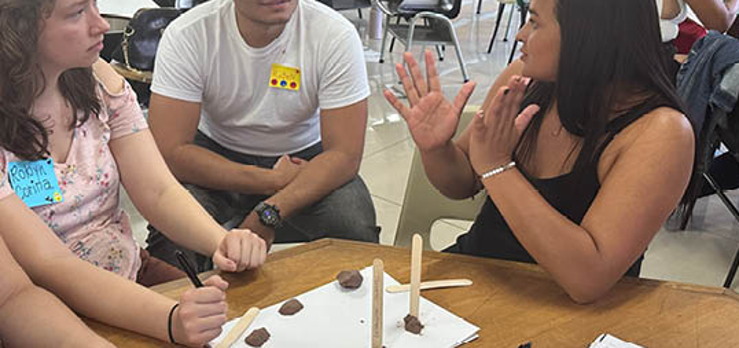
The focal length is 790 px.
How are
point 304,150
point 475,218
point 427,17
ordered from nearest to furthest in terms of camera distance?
point 475,218 → point 304,150 → point 427,17

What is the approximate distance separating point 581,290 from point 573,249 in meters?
0.07

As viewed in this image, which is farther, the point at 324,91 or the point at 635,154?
the point at 324,91

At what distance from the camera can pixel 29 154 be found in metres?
1.57

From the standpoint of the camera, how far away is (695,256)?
3191mm

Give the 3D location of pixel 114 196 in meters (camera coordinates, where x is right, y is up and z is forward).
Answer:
(-0.58, -0.05, 1.76)

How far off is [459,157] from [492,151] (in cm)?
32

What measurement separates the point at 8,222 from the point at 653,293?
1178mm

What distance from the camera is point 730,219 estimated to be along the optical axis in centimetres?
352

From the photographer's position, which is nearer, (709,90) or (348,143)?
(348,143)

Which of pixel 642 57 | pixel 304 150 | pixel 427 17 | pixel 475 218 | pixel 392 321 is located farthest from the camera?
pixel 427 17

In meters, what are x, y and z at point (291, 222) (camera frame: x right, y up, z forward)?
(-0.23, -0.14, 2.34)

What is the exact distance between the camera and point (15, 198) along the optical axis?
4.73 feet

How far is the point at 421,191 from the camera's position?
222 centimetres

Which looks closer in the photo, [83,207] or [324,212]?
[83,207]

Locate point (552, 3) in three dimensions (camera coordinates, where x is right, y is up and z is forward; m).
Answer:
(0.37, 0.34, 1.61)

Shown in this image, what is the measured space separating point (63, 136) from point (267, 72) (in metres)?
0.80

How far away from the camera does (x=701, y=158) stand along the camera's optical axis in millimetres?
3029

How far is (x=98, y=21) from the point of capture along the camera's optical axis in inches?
63.6

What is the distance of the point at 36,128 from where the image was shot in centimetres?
157

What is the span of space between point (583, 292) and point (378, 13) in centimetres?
468

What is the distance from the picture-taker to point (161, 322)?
128 centimetres

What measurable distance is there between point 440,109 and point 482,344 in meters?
0.60
